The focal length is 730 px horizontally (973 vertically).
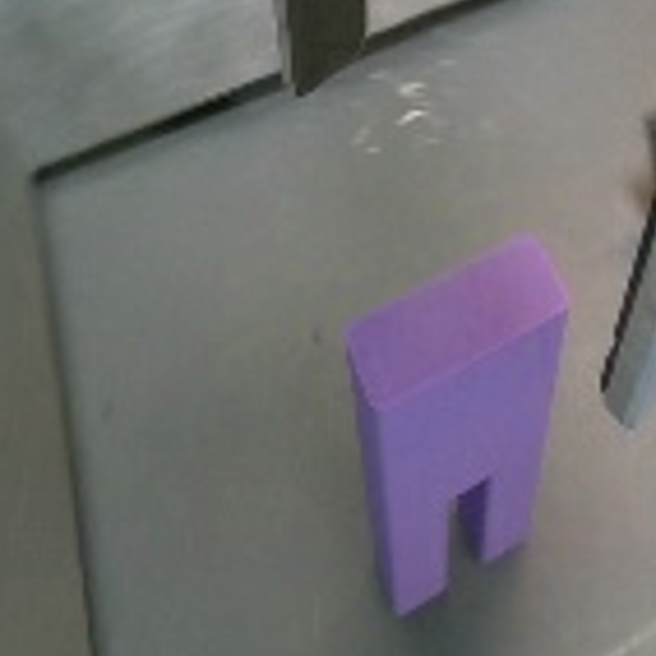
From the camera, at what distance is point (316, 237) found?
322 mm

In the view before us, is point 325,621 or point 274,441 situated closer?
point 325,621

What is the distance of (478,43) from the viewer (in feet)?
1.22

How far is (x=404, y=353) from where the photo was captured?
0.17 m

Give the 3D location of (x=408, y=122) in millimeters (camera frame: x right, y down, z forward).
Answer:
(40, -74, 349)

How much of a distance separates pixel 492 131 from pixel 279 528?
17.5 cm

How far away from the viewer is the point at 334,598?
24.8 centimetres

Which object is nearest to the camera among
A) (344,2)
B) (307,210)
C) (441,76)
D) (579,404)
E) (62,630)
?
(344,2)

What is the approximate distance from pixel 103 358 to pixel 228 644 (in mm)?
109

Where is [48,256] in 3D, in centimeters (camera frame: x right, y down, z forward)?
(-12.2, -2.4, 33.7)

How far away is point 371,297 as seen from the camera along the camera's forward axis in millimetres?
304

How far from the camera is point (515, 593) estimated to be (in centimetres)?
24.0

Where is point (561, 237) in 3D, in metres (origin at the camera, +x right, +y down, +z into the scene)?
(0.102, -0.029, 0.306)

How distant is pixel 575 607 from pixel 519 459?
5.6 cm

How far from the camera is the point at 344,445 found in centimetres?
27.4

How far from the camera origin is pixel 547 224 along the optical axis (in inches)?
12.22

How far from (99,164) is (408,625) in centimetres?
22.4

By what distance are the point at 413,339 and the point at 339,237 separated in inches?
6.08

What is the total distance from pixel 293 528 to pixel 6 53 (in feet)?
0.71

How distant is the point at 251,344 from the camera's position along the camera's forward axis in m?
0.30

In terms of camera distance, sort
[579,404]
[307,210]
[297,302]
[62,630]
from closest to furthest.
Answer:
[62,630] < [579,404] < [297,302] < [307,210]

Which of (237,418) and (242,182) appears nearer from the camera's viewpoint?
(237,418)

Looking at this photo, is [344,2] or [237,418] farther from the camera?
[237,418]
